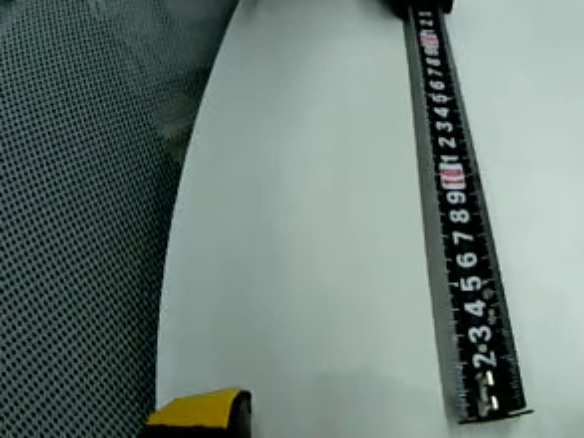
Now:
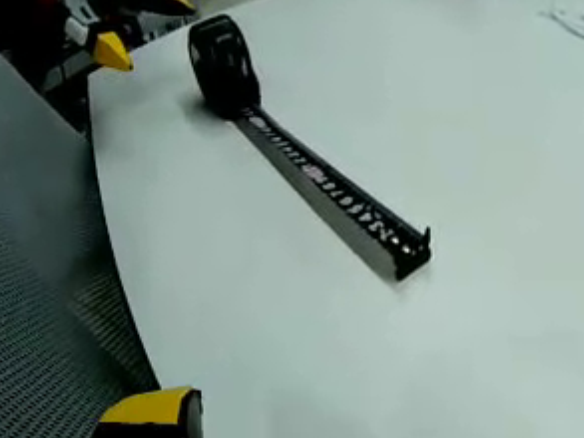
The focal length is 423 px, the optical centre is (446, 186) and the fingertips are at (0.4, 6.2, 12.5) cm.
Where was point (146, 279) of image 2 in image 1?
[208, 185]
